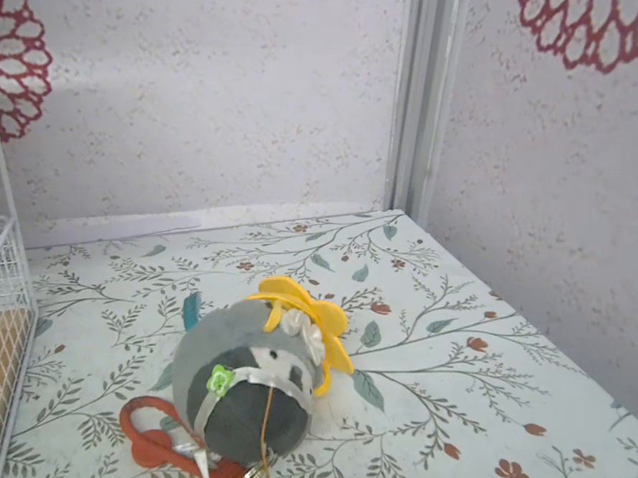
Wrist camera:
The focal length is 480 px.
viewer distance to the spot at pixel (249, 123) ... 20.7 in
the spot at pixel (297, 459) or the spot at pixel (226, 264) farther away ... The spot at pixel (226, 264)
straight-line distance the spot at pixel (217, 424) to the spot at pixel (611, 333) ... 11.8 in
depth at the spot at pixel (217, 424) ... 9.1 in
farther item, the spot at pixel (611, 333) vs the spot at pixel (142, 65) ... The spot at pixel (142, 65)
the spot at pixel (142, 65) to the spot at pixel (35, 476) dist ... 14.1 in
